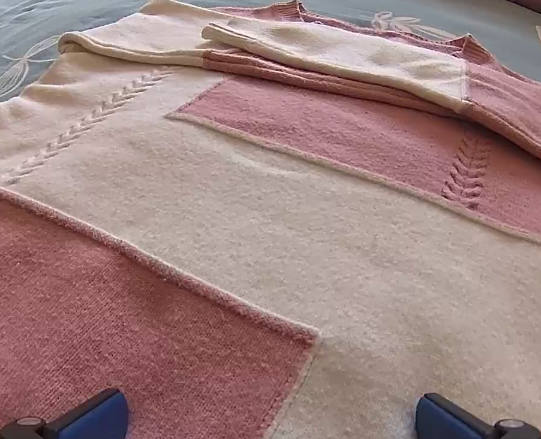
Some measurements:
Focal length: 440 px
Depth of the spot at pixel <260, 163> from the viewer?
237 millimetres
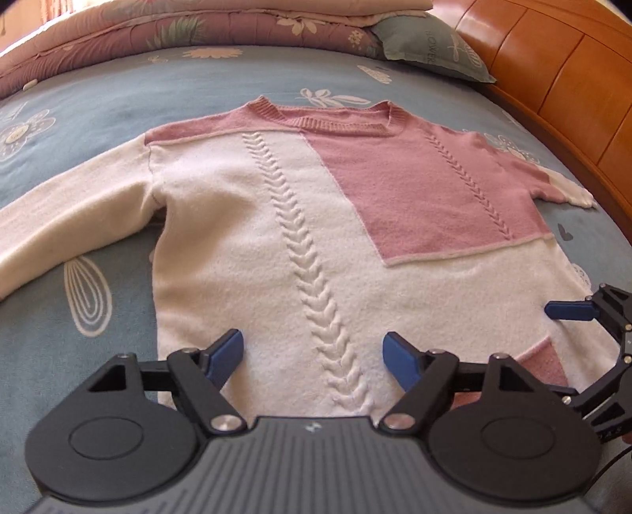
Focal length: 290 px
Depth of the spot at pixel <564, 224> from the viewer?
335 millimetres
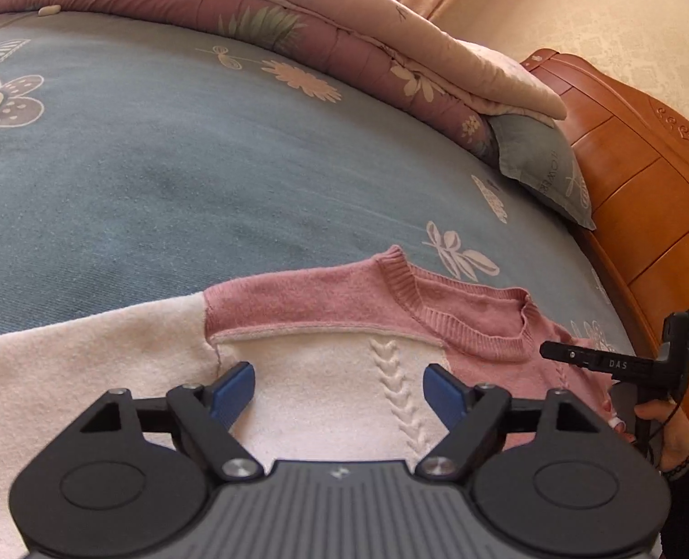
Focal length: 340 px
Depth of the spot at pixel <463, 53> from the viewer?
627 millimetres
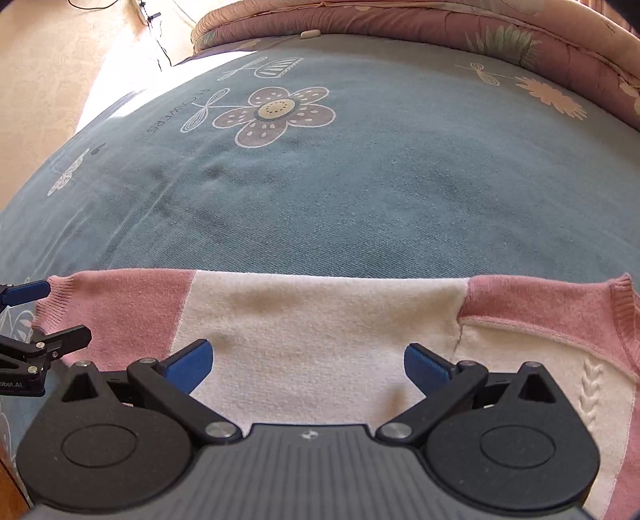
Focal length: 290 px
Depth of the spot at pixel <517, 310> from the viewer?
157 millimetres
